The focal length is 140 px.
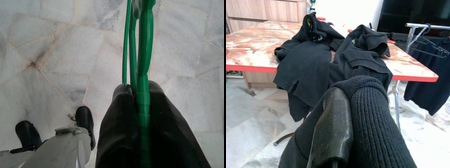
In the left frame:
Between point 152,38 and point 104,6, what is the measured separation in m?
0.72

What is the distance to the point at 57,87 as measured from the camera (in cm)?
63.3

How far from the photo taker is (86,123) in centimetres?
60.6

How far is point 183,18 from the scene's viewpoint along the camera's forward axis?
747mm

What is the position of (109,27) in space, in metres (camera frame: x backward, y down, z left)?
(-0.682, -0.272, 0.015)

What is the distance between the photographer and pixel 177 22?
2.428 feet

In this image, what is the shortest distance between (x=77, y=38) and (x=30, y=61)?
0.23 m

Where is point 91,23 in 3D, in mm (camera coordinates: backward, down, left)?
(-669, -284, 101)

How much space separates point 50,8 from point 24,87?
1.239ft

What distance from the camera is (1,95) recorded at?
1.974 feet

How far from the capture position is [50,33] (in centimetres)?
63.9

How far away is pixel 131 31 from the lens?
0.10m

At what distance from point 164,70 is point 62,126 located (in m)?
0.56

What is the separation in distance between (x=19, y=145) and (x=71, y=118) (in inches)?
9.69

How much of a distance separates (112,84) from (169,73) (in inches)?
11.66

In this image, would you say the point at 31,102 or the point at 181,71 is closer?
the point at 31,102

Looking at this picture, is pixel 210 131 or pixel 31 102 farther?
pixel 210 131

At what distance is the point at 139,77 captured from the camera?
6.8cm

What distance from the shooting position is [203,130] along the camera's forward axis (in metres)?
0.74

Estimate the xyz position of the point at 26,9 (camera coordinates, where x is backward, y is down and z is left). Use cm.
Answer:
(-62.8, -33.2, 38.6)
